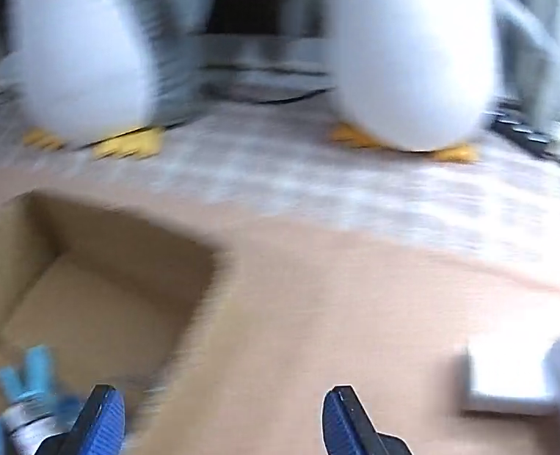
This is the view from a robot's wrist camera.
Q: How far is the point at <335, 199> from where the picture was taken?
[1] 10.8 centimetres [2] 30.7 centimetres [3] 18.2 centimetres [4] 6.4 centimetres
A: [2]
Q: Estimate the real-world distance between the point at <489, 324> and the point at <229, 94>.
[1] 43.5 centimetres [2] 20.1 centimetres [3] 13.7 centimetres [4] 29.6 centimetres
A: [4]
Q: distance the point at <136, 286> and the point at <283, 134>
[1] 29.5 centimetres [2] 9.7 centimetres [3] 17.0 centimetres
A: [3]
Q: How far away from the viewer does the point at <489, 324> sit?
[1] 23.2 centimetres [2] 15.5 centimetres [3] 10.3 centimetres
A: [1]
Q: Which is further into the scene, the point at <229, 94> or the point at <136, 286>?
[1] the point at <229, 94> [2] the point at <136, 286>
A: [1]
